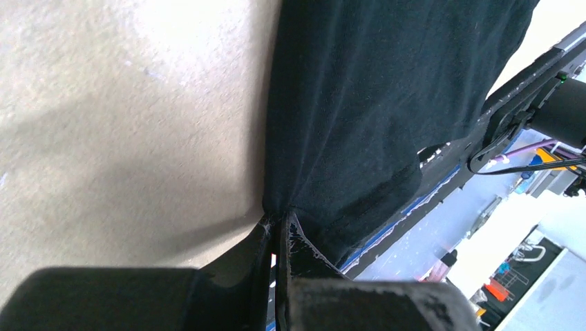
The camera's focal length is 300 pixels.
> Say the depth of the spot at [529, 229]. (Unit: cm) Number only.
254.6
> Tell me which of the spot at [465, 276] and the spot at [517, 96] sits nearer to the lens.
spot at [517, 96]
> Depth to the spot at [115, 258], please. (Unit: cm) Number only.
10.6
